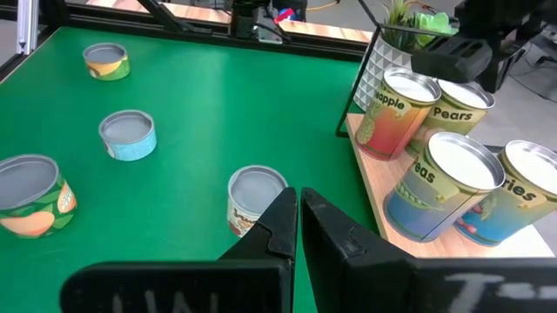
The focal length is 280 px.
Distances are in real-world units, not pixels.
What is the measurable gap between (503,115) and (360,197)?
2.476m

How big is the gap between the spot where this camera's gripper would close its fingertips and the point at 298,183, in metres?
0.271

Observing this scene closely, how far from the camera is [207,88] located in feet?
1.601

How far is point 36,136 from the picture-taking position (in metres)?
0.362

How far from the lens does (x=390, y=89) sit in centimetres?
31.3

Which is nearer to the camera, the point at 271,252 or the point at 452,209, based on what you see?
the point at 271,252

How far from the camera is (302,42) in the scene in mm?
624

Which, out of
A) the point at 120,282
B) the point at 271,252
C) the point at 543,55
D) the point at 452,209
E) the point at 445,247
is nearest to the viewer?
the point at 120,282

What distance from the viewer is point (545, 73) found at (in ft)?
9.621

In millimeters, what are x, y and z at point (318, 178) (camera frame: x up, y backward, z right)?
(-29, -391, 56)

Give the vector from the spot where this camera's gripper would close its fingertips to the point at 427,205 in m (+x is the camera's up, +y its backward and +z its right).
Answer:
(-0.027, -0.155, 0.130)

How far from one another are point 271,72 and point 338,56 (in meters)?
0.170

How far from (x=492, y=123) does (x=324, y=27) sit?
2.021 metres

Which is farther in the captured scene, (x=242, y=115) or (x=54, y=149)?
(x=242, y=115)

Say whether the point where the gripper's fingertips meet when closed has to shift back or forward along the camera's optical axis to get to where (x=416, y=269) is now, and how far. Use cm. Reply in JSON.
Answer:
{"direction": "back", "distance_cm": 7.2}

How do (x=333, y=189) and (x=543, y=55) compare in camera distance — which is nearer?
(x=333, y=189)

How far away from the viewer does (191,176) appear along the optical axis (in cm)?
35.9

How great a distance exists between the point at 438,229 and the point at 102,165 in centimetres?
38.6

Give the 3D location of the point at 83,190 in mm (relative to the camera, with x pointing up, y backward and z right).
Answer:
(-38, -322, -220)

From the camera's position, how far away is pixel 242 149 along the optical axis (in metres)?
0.405

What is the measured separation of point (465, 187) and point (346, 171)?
18.3cm

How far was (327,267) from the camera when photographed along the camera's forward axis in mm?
74

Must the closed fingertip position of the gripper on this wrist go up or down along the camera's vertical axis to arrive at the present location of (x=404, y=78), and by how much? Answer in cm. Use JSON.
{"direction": "up", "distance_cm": 10.9}

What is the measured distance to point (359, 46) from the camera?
64.6cm

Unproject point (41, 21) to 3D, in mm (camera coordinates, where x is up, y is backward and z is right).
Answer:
(255, -529, -442)

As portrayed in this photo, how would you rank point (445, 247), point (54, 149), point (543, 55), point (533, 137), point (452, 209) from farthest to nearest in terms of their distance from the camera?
1. point (543, 55)
2. point (533, 137)
3. point (54, 149)
4. point (445, 247)
5. point (452, 209)

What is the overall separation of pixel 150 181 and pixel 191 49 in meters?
0.330
